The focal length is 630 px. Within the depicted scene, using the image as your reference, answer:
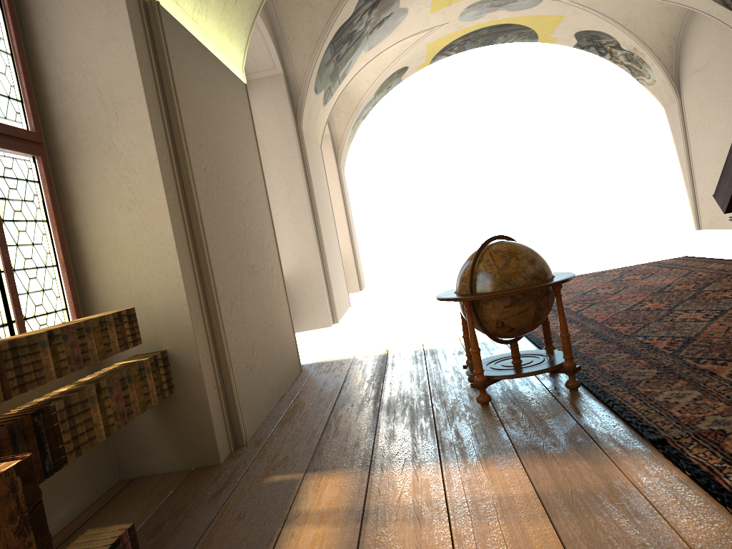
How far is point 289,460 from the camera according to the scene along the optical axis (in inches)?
199

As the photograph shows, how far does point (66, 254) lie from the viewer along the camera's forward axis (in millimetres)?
5058

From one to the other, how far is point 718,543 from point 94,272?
4.69 m

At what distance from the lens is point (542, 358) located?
5900 millimetres

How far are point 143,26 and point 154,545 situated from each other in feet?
13.4

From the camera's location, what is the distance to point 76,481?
4782 mm

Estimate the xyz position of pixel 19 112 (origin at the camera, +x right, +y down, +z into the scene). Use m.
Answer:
(-2.66, -1.34, 4.87)

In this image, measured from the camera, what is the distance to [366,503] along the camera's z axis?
3.96 m

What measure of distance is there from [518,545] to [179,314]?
10.8ft

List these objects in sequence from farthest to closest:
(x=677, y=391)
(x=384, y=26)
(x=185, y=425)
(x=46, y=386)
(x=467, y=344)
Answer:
(x=384, y=26) > (x=467, y=344) > (x=185, y=425) > (x=677, y=391) > (x=46, y=386)

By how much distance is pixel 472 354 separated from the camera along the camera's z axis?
5558mm

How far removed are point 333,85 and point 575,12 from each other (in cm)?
841

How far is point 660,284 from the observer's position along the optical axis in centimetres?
1047

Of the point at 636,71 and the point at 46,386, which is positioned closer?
the point at 46,386

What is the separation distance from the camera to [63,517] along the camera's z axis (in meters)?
4.54

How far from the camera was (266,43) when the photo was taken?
477 inches

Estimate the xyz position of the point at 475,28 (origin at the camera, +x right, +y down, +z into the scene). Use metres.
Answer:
(3.42, -8.04, 19.75)

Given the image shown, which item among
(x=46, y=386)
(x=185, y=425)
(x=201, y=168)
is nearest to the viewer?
(x=46, y=386)

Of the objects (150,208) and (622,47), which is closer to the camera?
(150,208)

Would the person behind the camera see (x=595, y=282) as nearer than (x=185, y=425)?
No

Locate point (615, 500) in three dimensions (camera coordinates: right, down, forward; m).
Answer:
(1.34, 1.15, 3.40)

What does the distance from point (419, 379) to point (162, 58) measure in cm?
411

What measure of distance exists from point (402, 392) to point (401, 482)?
7.89ft
